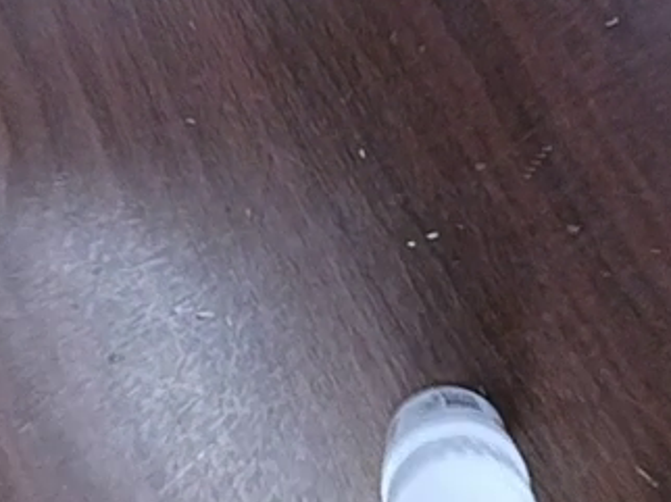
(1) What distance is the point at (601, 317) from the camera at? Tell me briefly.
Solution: That's 18.1 cm.
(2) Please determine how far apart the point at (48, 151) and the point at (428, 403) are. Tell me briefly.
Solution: Around 12.8 cm.
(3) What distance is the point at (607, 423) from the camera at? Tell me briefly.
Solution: Estimated at 18.1 cm.
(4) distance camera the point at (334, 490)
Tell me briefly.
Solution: About 18.9 cm.
